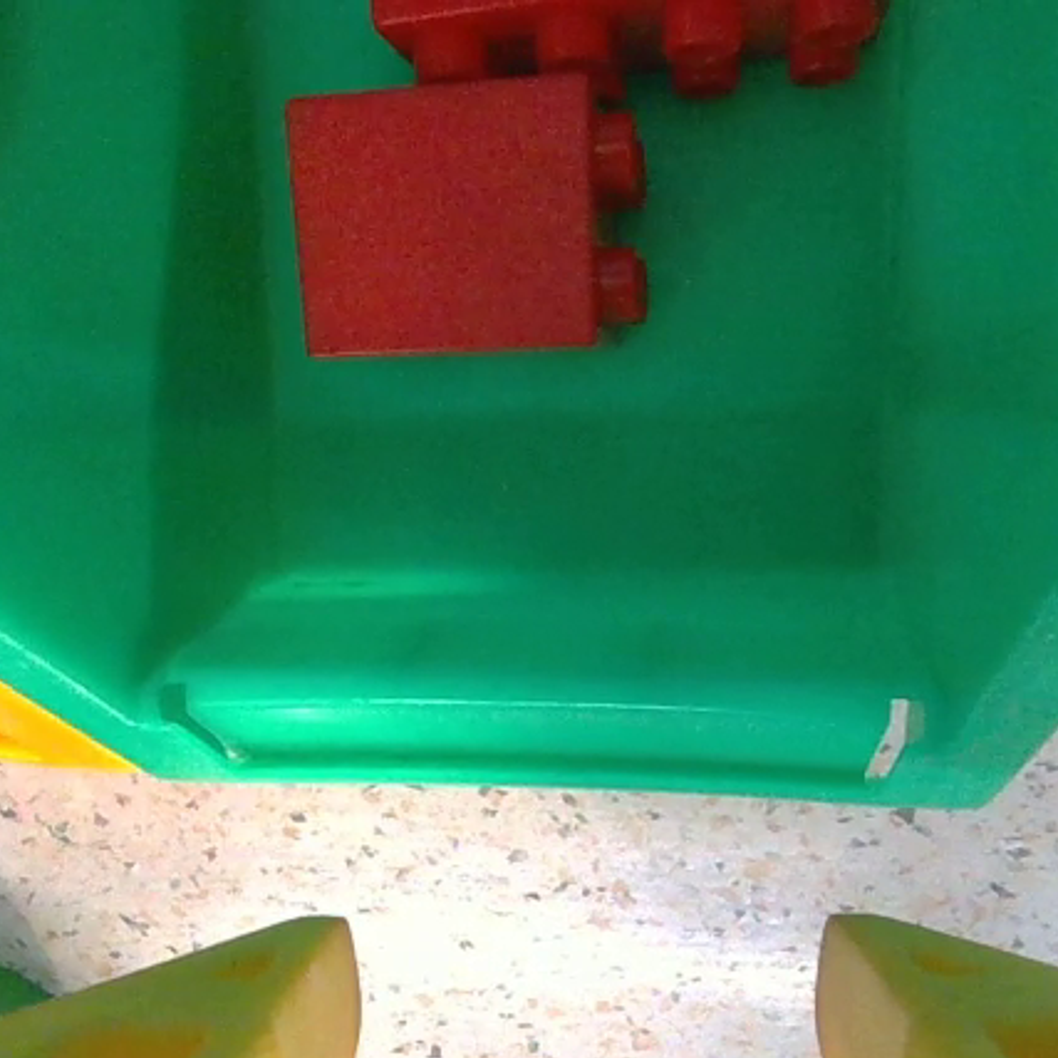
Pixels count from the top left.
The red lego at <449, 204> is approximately 3 cm in width.
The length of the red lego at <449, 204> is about 5 cm.
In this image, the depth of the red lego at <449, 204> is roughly 12 cm.
